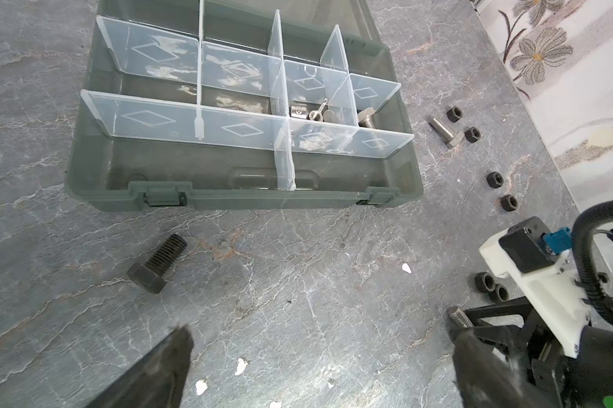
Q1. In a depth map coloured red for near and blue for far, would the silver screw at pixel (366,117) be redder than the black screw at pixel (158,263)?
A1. no

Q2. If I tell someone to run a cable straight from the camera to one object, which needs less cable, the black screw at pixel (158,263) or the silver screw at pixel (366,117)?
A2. the black screw

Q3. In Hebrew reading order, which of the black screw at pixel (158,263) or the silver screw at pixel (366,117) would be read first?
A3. the silver screw

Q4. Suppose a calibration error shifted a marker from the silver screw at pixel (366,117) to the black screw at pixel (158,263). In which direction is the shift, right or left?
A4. left

